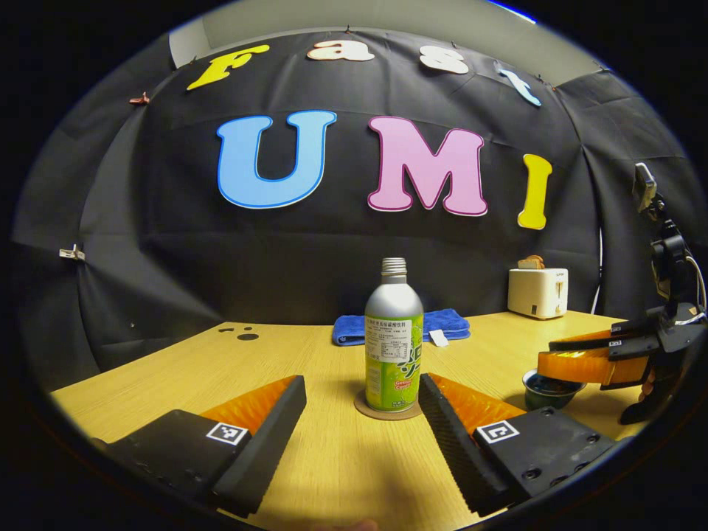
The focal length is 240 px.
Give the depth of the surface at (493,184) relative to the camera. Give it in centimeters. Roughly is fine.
57 cm.
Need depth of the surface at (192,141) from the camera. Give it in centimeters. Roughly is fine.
45 cm.
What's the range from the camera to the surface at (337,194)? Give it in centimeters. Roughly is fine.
53 cm.
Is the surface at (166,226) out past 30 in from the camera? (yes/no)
No.
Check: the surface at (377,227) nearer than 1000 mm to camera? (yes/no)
Yes.
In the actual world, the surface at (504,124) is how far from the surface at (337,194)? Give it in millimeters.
664 mm.
